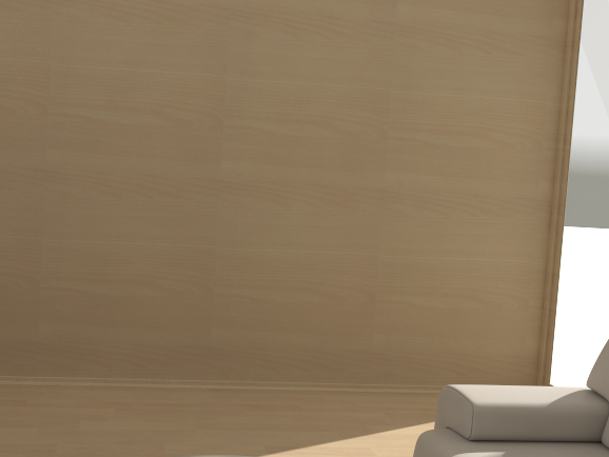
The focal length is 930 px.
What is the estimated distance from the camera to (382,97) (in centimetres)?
564

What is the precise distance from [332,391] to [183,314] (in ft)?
3.36

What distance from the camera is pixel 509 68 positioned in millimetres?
5784

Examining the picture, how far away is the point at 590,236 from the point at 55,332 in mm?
3157

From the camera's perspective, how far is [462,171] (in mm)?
5780

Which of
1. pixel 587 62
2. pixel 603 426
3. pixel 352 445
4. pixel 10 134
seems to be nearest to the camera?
pixel 603 426

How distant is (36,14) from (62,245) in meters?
1.32

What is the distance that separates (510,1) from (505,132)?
2.60 feet

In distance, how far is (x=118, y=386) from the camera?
544 cm

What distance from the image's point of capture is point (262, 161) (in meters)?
5.53

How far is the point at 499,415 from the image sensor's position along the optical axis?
3.33 meters

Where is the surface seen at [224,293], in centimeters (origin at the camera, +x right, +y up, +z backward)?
(-47, -39, -555)

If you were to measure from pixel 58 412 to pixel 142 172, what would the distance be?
1.45 metres

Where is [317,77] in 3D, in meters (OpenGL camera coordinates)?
(0.08, 0.90, -5.55)

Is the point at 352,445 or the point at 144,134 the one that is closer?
the point at 352,445

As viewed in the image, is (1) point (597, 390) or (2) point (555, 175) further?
(2) point (555, 175)

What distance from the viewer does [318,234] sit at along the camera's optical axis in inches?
222

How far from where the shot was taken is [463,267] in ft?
19.1

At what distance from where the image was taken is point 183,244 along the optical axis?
5.48m

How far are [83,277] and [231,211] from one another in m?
0.94

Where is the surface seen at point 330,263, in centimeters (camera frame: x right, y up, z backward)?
(16, -21, -566)

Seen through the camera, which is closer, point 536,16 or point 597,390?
point 597,390

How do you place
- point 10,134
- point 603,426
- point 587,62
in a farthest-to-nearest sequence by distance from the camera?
1. point 587,62
2. point 10,134
3. point 603,426
